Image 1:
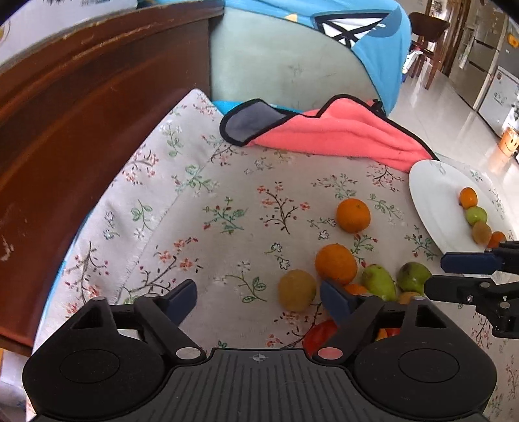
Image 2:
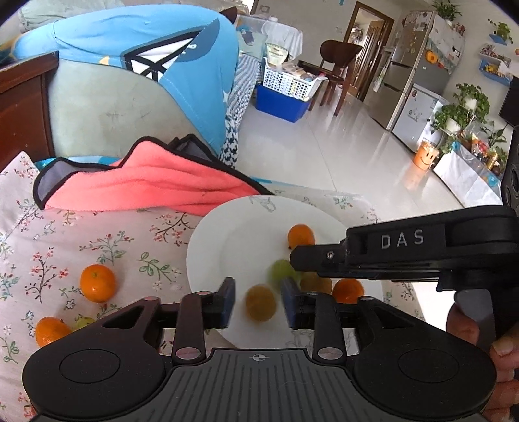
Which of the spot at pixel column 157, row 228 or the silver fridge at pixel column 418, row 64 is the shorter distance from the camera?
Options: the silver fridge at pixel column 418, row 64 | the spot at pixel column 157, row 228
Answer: the spot at pixel column 157, row 228
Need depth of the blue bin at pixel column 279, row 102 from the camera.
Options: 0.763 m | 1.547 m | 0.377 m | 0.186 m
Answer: 1.547 m
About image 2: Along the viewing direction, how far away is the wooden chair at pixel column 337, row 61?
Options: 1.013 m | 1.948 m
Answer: 1.948 m
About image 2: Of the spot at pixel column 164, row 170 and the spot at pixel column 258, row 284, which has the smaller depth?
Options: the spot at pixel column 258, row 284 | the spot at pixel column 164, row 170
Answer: the spot at pixel column 258, row 284
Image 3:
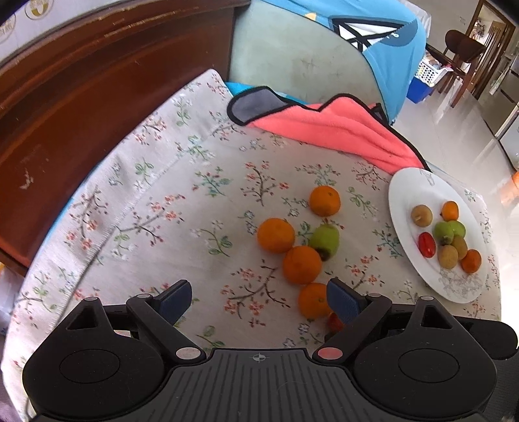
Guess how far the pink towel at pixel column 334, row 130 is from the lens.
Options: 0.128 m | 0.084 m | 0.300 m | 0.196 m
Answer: 0.300 m
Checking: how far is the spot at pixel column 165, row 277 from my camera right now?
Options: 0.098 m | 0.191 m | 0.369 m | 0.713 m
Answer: 0.191 m
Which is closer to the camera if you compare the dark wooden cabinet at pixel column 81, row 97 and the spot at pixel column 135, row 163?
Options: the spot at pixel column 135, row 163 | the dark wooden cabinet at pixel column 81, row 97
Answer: the dark wooden cabinet at pixel column 81, row 97
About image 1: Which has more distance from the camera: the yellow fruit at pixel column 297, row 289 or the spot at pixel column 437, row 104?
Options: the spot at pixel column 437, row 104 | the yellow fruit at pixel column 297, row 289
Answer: the spot at pixel column 437, row 104
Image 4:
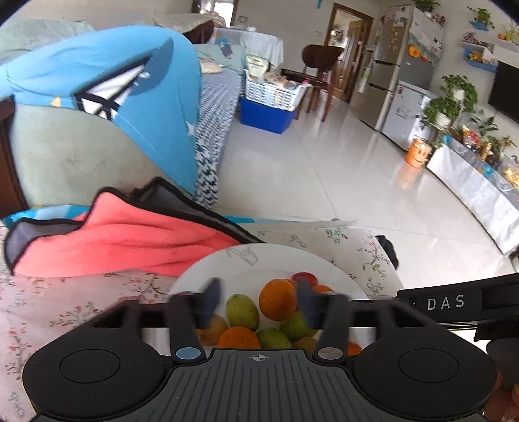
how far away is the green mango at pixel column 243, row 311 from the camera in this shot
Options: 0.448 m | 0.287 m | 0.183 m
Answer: 0.183 m
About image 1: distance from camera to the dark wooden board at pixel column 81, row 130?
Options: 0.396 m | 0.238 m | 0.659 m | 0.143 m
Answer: 0.143 m
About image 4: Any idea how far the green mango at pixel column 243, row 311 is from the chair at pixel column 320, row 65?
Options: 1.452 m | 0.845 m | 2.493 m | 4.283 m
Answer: 2.493 m
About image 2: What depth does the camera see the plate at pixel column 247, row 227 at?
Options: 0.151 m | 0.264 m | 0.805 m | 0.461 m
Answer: 0.264 m
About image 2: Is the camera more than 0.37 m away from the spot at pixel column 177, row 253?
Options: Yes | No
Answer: No
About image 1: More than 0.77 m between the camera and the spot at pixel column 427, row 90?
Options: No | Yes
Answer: Yes
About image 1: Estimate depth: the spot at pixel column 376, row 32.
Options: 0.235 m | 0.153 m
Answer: 0.235 m
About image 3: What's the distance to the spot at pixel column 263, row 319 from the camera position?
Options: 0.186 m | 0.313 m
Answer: 0.186 m
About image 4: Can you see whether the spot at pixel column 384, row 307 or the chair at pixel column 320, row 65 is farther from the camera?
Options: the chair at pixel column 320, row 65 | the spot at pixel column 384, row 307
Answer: the chair at pixel column 320, row 65
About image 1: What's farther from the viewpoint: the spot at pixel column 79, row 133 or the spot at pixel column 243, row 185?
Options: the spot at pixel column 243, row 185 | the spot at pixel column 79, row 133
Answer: the spot at pixel column 243, row 185
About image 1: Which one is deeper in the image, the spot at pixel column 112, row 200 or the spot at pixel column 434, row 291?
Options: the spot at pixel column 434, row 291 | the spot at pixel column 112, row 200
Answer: the spot at pixel column 112, row 200
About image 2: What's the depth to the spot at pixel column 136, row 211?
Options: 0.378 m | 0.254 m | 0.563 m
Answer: 0.254 m
